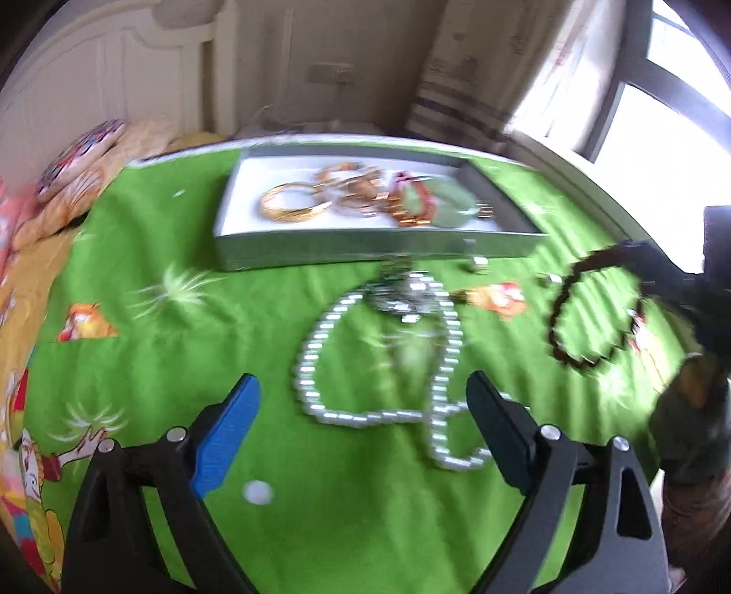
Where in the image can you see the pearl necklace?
(379, 352)

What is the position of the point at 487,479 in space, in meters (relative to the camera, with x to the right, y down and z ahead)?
(0.066, 0.095, 0.118)

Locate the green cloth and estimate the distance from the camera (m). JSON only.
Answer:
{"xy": [192, 357], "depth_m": 0.138}

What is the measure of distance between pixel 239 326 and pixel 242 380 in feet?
0.213

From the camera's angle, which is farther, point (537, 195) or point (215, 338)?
point (537, 195)

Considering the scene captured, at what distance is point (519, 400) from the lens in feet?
0.496

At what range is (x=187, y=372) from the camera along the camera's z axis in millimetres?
132

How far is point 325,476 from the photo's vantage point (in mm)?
113

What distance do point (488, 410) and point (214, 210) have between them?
0.858ft

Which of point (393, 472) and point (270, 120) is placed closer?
point (393, 472)

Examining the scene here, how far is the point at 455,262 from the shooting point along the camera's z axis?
0.226 m

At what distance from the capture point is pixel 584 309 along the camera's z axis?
22.0 cm

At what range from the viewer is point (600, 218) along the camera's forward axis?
1.316 ft

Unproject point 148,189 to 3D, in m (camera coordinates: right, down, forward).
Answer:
(-0.256, -0.132, 0.242)

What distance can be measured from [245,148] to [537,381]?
1.141 feet

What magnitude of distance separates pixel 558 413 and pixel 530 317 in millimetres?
83

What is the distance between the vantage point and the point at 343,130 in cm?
83.8

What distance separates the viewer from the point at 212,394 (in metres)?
0.128

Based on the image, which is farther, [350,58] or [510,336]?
[350,58]
